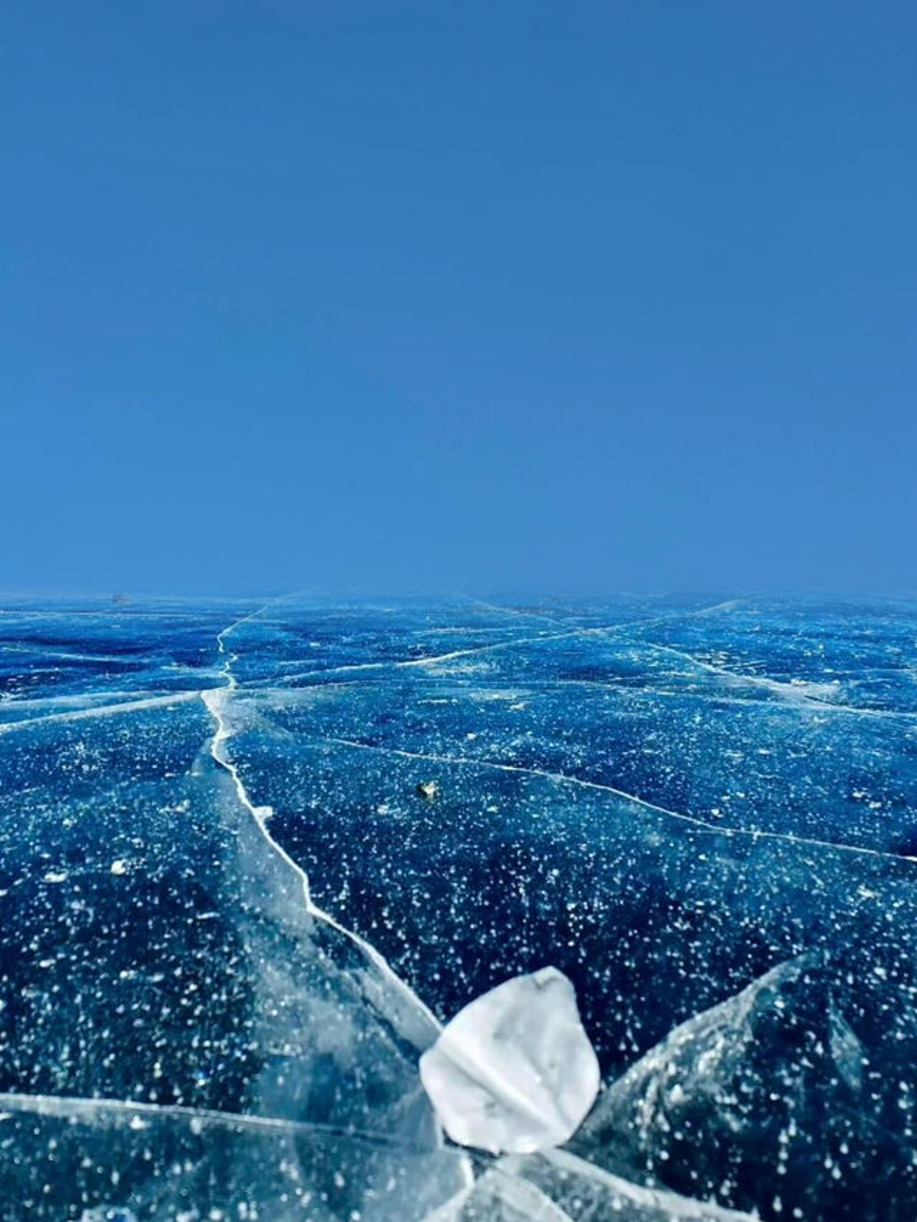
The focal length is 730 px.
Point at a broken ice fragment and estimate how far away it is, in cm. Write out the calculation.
Pixel: (513, 1067)
Edge pixels: (463, 1145), (569, 982)
Size in the image = √((569 − 463)² + (1145 − 982)²) = 194 px
True size ≈ 27.0 cm
Distance = focal length × true size / size in the image = 730 × 27.0 / 194 = 101.6 cm
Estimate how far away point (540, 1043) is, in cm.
105.8
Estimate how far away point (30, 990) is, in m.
1.187
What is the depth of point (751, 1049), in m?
1.072
